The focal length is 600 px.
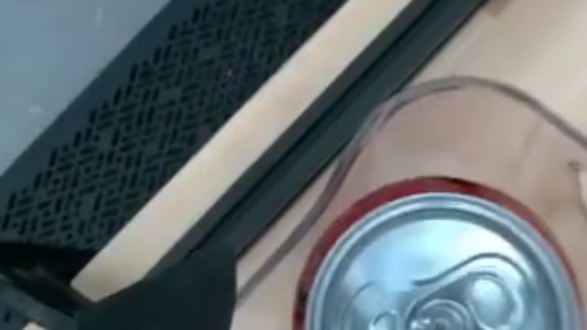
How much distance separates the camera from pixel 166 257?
231 millimetres

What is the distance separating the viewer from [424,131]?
238 mm

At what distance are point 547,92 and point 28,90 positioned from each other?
105.9 cm

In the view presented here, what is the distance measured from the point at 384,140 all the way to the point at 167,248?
94 millimetres

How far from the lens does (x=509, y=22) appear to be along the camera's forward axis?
0.786ft

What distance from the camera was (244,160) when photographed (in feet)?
0.76

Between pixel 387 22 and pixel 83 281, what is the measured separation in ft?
0.50

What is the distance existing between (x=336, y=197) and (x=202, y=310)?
150 mm

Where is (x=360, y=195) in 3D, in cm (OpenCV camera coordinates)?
(2.7, 1.2, 23.8)

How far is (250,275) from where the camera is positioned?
240 millimetres

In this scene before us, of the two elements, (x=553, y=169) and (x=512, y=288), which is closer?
(x=512, y=288)

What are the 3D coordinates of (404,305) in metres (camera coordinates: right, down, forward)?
(0.020, 0.026, 0.106)

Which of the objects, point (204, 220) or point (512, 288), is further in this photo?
point (204, 220)

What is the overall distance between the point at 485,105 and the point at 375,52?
0.05 metres

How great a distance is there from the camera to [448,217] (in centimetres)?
10.7

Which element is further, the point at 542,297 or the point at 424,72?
the point at 424,72

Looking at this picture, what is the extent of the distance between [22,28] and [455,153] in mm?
1083

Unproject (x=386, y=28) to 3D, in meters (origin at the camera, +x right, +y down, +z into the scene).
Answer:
(0.037, -0.053, 0.231)

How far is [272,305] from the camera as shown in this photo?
237mm

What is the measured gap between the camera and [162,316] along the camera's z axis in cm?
8.0

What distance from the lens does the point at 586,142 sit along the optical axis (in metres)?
0.23
